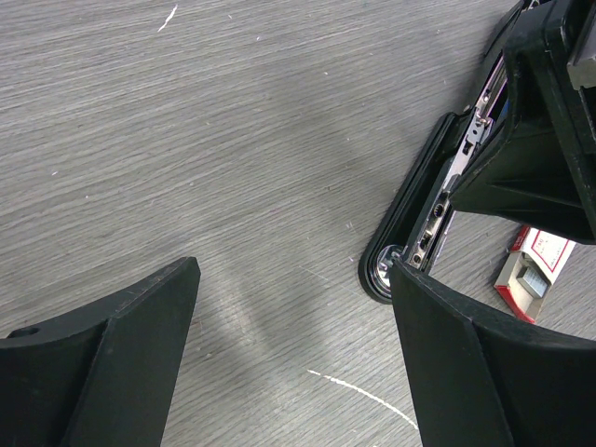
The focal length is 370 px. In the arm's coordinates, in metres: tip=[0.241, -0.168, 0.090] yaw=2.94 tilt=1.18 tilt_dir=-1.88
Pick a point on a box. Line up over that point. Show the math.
Box: pixel (538, 255)
Where the gripper would land: (262, 287)
Gap right in the image ≈ 0.198 m
Gap up in the image ≈ 0.027 m
Image right, in the arm's axes = (cos(yaw), sin(yaw)) = (cos(2.94), sin(2.94)) = (-0.980, 0.200)
Image up, in the arm's axes = (-sin(yaw), cos(yaw)) = (-0.200, -0.980)
Move = gap right * image right + gap up * image up = 0.198 * (-0.980, 0.200) + 0.027 * (-0.200, -0.980) = (-0.199, 0.013) m
New position = tip + move = (0.241, -0.168) + (-0.199, 0.013) = (0.042, -0.155) m
Distance to move = sqrt((-0.199)^2 + 0.013^2) = 0.199 m
Lined up to begin with (within 0.02 m)? 0.199 >= 0.02, so no
